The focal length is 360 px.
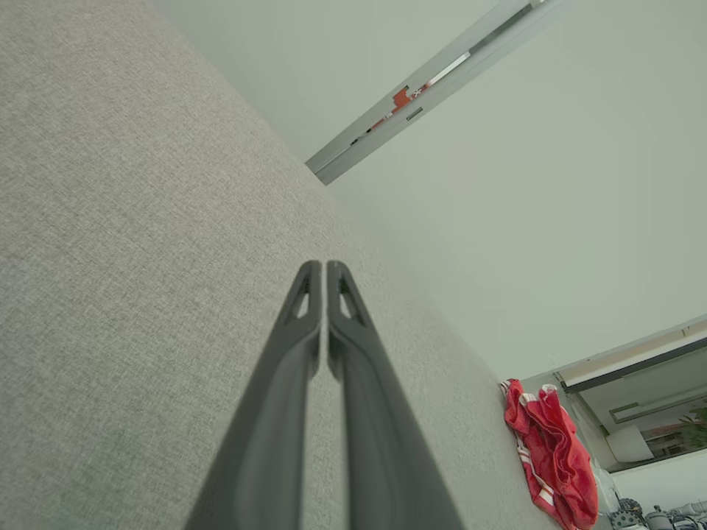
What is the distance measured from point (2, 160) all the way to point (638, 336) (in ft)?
4.546

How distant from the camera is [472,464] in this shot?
1.310ft

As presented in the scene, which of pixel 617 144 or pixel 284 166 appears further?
pixel 617 144

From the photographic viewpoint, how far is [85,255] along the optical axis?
163mm

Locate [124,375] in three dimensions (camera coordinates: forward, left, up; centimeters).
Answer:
(15.7, 10.7, -5.2)

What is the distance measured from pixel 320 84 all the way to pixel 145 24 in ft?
1.360

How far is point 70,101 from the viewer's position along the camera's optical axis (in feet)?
0.636

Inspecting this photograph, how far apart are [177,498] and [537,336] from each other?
3.759 feet

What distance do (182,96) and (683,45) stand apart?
843 mm

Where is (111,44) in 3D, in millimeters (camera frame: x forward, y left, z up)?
(249, 188, 173)

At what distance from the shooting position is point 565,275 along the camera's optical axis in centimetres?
97.1

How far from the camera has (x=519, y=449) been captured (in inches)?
22.15

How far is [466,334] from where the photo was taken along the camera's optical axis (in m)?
1.118

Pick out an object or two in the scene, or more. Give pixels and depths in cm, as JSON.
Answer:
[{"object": "garment", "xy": [548, 450], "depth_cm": 54.5}]

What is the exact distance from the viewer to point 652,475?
3.194 m

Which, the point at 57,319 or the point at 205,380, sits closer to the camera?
the point at 57,319

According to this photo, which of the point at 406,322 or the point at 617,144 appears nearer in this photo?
the point at 406,322

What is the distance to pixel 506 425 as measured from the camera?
1.885 feet
